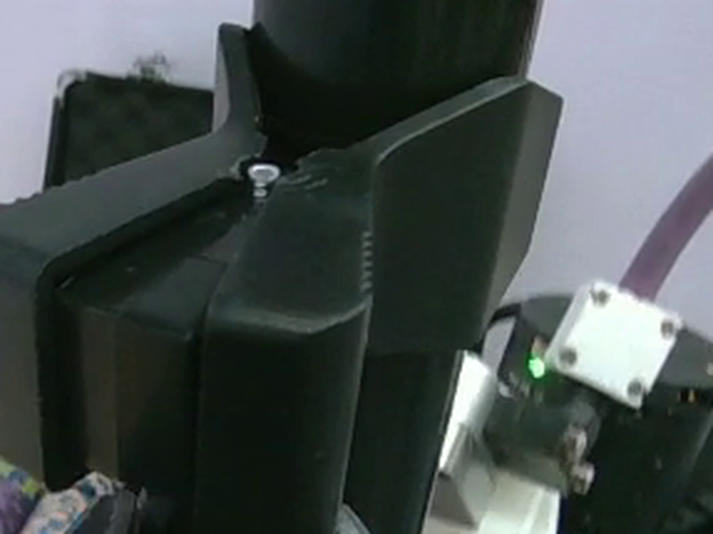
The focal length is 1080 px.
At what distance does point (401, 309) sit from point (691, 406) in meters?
0.16

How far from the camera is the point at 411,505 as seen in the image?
15.5 cm

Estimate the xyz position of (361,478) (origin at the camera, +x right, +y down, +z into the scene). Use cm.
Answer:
(0.0, 3.0, 15.0)

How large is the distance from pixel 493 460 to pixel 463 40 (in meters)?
0.11

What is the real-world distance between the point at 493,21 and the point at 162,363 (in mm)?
64

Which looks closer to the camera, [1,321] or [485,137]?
[1,321]

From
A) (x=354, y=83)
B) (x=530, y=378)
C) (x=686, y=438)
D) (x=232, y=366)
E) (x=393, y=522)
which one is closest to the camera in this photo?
(x=232, y=366)

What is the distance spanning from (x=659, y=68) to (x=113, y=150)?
340mm

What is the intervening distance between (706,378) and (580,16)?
1.460 ft

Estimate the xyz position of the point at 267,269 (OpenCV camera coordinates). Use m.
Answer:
(-0.008, 0.000, 0.095)

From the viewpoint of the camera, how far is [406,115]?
0.13 metres

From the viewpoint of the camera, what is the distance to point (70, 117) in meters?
0.70

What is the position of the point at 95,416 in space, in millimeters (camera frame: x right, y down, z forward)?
(-25, 14, 98)

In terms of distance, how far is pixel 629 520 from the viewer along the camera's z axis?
0.917ft

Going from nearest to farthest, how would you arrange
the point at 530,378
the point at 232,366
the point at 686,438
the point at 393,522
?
the point at 232,366
the point at 393,522
the point at 530,378
the point at 686,438

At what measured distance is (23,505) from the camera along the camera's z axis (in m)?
0.58

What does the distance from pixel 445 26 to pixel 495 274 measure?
3.2 cm

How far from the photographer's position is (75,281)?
0.10m

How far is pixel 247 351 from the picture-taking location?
0.09m

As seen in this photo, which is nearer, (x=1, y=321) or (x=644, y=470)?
(x=1, y=321)

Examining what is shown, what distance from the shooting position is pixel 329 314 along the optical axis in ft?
0.29

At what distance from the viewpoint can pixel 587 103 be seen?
2.278 ft

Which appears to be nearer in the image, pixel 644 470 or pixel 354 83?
pixel 354 83
